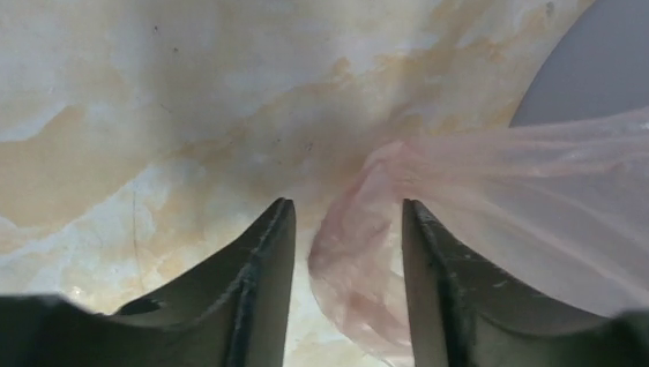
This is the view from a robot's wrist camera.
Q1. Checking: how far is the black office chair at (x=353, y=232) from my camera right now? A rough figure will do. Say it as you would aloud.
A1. Not in frame.

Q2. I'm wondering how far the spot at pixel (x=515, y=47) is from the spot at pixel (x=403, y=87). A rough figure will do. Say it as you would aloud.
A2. Forty-nine millimetres.

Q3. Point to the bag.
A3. (x=589, y=200)

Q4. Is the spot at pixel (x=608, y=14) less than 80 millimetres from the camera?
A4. No.

